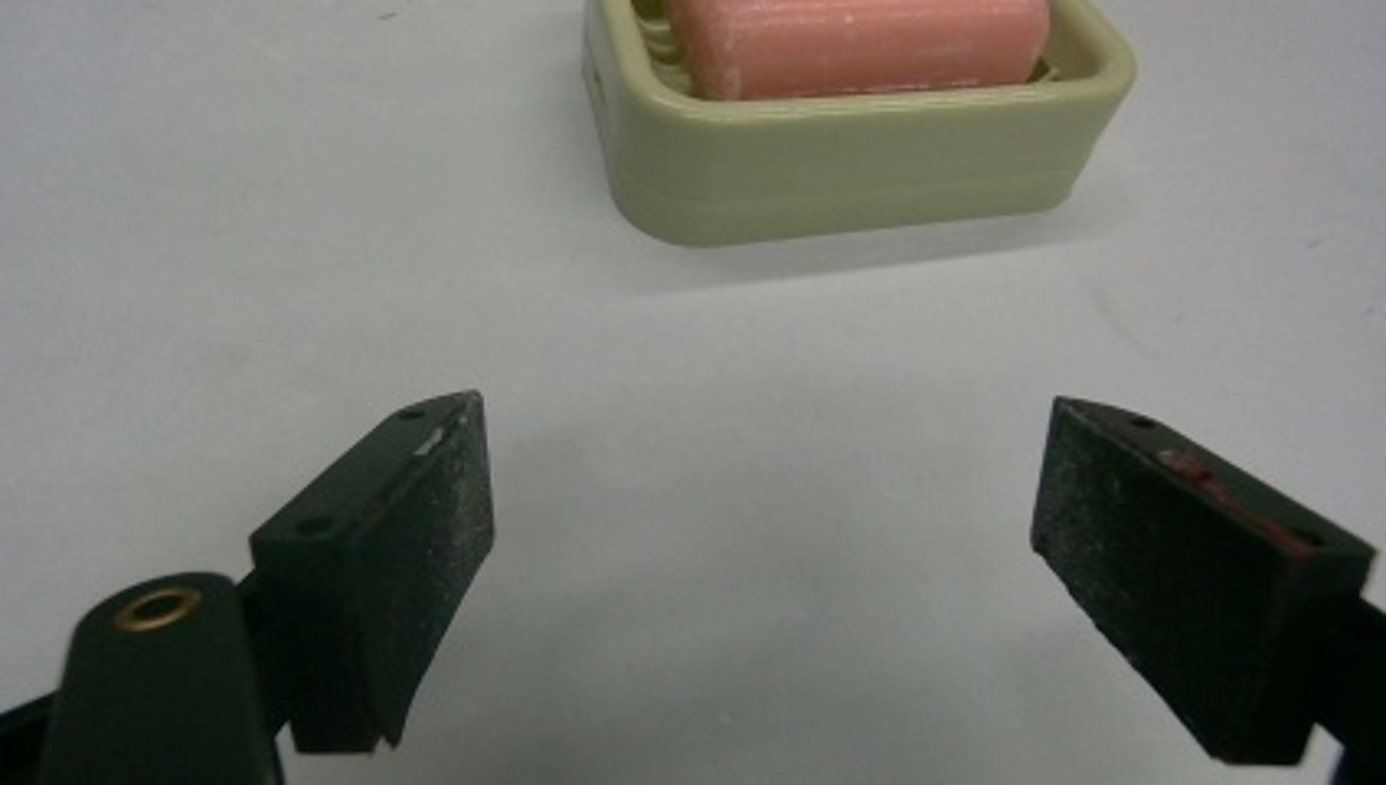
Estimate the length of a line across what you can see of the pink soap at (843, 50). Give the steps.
Real size ≈ 7.7 cm
Edge pixels: (684, 50), (1041, 50)
Apparent size = 1041 − 684 = 357 px
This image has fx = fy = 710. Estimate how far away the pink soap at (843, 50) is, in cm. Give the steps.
Distance = focal length × real size / apparent size = 710 × 7.7 / 357 = 15.3 cm
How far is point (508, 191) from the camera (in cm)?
16.8
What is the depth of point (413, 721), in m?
0.11
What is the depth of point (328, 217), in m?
0.16
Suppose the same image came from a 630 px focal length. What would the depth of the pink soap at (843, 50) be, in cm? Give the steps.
Distance = focal length × real size / apparent size = 630 × 7.7 / 357 = 13.6 cm
